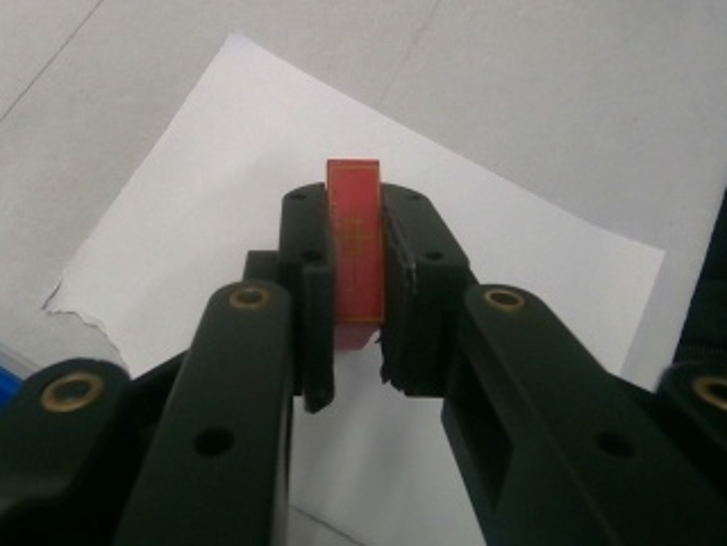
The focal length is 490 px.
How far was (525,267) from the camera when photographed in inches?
5.79

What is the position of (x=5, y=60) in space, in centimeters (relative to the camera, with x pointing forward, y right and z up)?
(13.6, -10.6, 6.3)

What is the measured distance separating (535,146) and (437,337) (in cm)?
9.4

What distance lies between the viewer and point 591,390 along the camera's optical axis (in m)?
0.064

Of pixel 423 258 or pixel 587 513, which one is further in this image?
pixel 423 258

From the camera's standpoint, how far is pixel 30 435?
0.052 meters

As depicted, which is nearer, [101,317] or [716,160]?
[101,317]

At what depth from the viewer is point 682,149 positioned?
168 millimetres

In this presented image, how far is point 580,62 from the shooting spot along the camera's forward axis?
0.170m

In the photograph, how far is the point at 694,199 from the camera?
0.164 m

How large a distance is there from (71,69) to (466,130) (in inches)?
4.76

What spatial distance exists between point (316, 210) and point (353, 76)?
0.226 feet

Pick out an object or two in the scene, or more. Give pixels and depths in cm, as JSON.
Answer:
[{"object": "red rectangular stamp block", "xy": [353, 242], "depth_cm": 10.7}]

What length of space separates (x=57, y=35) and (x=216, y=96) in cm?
5.3

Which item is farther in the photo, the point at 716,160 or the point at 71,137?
the point at 716,160

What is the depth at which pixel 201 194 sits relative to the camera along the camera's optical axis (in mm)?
135

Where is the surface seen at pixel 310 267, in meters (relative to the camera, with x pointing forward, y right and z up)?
(0.086, -0.009, 0.001)

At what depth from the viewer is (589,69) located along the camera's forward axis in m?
0.170
